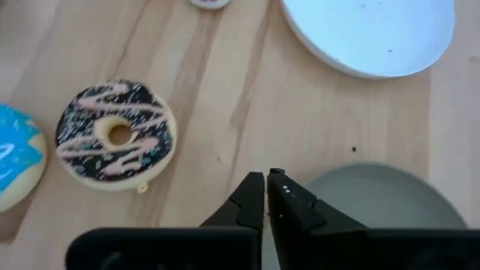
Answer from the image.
Along the direction of approach, how far does the brown sprinkled donut at x=116, y=135 lie ahead of the tips? -> 74 mm.
Along the direction of approach, how far does the white plate at x=375, y=34 lie ahead of the tips? -> 183 mm.
Is the brown sprinkled donut at x=116, y=135 sitting left or right of the fingertips? -> Left.
Can you see if the white plate at x=375, y=34 is left of the fingertips? True or false? -> False.
